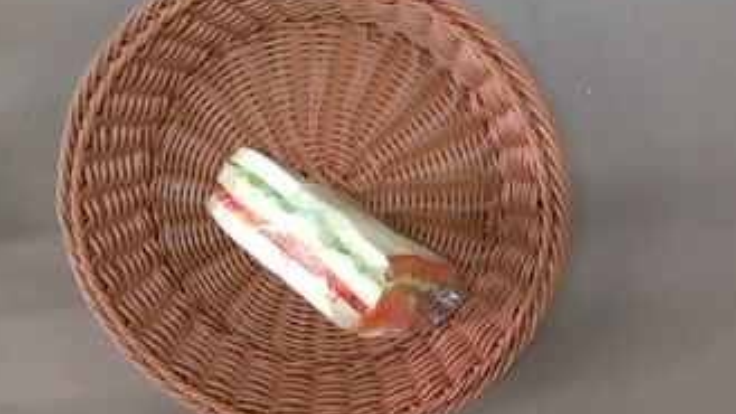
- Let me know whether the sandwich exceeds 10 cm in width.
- No.
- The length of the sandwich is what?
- 15.9 cm.
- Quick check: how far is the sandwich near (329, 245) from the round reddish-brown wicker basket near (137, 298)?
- 15.2 cm.
